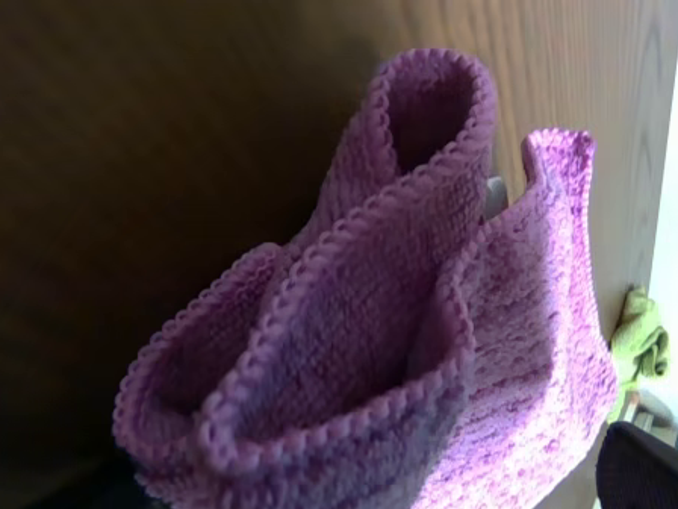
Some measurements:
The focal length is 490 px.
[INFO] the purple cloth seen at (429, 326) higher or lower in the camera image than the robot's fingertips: higher
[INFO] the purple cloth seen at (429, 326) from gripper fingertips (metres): 0.034
